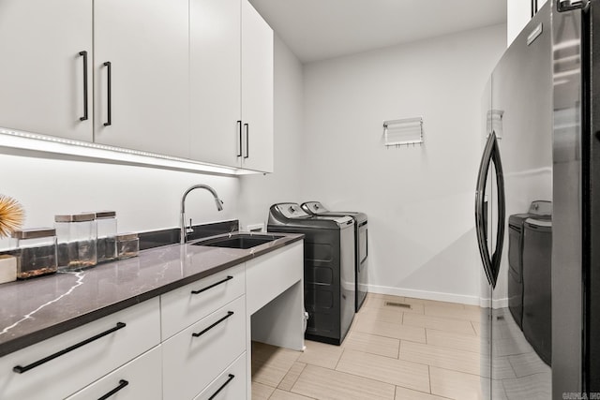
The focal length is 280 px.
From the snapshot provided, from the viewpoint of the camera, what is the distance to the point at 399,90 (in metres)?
3.16

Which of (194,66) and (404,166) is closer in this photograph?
(194,66)

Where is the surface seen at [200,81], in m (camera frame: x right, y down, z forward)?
(-0.52, -0.61, 1.47)

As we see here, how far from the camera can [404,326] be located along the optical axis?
2.46m

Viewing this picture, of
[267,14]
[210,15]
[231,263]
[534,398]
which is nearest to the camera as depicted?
[534,398]

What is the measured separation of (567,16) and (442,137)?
2489 millimetres

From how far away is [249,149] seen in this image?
6.33 feet

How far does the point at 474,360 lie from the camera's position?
195 cm

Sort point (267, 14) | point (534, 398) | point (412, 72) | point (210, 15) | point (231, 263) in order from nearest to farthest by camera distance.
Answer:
point (534, 398), point (231, 263), point (210, 15), point (267, 14), point (412, 72)

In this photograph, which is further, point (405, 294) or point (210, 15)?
point (405, 294)

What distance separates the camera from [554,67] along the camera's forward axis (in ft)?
2.30

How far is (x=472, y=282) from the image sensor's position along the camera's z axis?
9.51 ft

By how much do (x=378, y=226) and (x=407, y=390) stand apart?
1805 mm

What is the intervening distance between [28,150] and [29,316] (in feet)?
2.47

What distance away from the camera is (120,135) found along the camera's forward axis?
108cm

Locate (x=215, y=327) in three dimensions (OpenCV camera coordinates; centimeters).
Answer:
(-34, 51, 114)

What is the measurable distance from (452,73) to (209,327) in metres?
3.22

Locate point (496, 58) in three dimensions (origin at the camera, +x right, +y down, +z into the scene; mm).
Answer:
(1929, -1390, 2799)

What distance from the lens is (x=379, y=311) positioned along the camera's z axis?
2770 mm

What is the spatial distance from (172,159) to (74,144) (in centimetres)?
49

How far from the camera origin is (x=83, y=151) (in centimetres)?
119

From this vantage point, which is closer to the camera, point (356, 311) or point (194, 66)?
point (194, 66)

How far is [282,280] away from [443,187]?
6.97 ft
